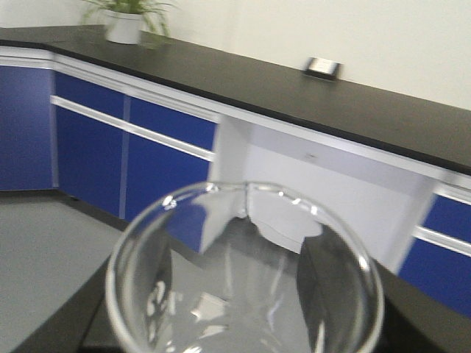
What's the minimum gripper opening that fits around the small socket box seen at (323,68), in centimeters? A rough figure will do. 14 cm or so.
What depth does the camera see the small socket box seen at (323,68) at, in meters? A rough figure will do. Estimated at 1.65 m.
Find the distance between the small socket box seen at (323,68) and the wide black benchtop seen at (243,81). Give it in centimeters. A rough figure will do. Roughly 48 cm in a straight line.
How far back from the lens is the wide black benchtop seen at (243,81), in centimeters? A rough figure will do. It's about 137 cm away.
